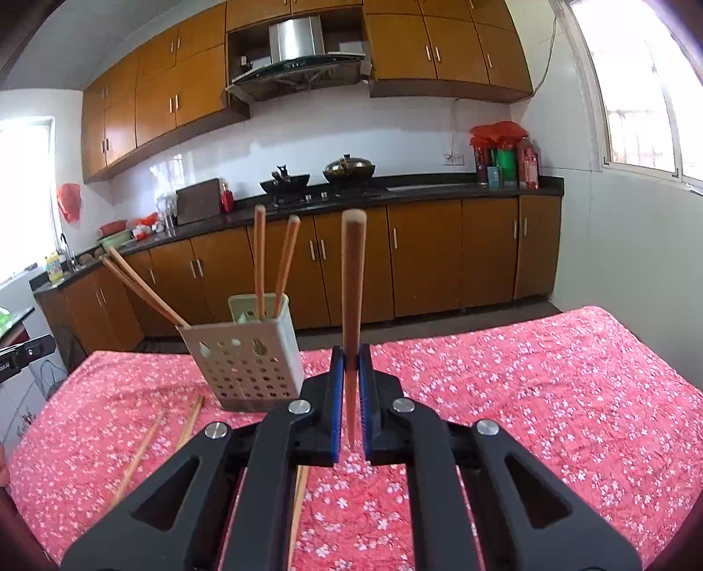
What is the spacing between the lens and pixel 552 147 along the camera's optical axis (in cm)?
123.5

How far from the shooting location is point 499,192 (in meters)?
1.301

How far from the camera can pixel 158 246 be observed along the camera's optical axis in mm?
1398

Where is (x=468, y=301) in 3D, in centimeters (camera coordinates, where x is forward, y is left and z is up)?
(156.6, -71.9, -9.8)

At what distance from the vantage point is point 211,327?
261mm

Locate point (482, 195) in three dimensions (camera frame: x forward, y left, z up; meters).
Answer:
(1.308, -0.719, 0.493)

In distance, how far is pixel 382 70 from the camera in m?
1.216

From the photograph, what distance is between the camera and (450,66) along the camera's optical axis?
3.870ft

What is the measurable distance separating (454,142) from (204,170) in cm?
192.4

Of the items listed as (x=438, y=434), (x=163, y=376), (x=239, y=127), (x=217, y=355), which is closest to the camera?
(x=438, y=434)

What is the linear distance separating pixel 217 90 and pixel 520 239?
2.100 meters

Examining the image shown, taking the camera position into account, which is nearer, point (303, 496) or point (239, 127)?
point (303, 496)

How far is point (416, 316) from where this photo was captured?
66.81 inches

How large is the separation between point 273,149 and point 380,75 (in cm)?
92.0

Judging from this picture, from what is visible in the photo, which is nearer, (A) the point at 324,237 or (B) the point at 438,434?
(B) the point at 438,434

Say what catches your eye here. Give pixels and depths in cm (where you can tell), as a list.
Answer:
- chopstick (353, 281)
- flowered red cloth (527, 395): 27.8 cm
- holder (246, 356): 28.2 cm

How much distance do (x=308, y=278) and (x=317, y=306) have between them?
0.180 m

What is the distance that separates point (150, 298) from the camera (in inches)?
8.99
